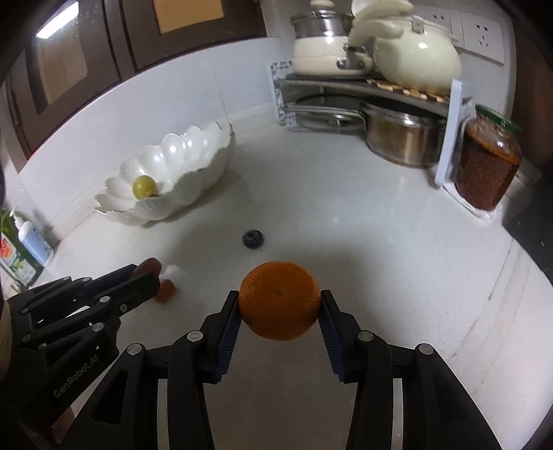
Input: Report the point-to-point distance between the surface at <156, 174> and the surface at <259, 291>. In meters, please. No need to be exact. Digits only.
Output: 0.43
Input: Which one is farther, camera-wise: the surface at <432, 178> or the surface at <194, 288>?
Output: surface at <432, 178>
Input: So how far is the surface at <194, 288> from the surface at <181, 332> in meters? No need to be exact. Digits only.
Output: 0.05
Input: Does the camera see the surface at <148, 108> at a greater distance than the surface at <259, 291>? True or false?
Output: True
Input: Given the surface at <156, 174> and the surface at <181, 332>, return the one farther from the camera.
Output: surface at <156, 174>
